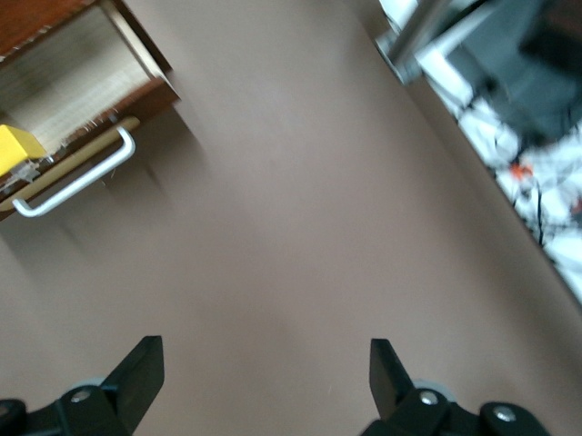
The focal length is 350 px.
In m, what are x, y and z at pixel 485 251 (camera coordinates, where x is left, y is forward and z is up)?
(-0.333, 0.607, -0.055)

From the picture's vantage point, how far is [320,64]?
1.983 feet

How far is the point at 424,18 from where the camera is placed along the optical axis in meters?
0.48

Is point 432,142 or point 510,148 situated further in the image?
point 432,142

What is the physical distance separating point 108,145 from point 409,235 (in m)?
0.49

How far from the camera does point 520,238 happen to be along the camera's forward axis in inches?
23.98

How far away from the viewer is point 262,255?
0.60m

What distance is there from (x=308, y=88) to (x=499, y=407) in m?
0.58

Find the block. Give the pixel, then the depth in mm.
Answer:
(18, 149), 386 mm

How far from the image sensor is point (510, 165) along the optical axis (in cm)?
51.3

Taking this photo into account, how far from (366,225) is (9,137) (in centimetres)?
50.0

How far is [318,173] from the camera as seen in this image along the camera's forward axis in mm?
603

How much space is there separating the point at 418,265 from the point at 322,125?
29.2 centimetres

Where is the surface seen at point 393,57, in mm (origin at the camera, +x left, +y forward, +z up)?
(-161, 564, 261)

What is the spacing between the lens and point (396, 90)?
607 mm

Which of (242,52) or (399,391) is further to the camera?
(242,52)

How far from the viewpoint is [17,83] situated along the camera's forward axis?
46.1 centimetres

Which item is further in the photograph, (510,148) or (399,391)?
(510,148)

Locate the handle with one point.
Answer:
(78,182)
